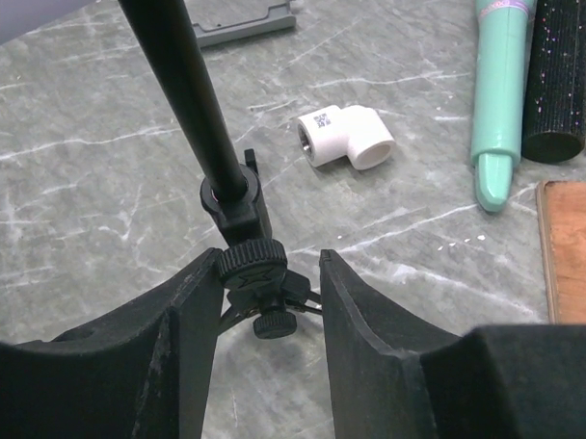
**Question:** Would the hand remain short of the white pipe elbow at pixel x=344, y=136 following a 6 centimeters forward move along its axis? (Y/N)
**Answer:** Y

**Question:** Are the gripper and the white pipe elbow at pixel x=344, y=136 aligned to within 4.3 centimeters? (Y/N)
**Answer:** N

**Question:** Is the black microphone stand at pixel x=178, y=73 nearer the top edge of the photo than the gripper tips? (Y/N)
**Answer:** Y.

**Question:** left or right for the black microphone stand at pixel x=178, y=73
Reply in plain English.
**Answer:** With respect to the fingers, the black microphone stand at pixel x=178, y=73 is located on the left.

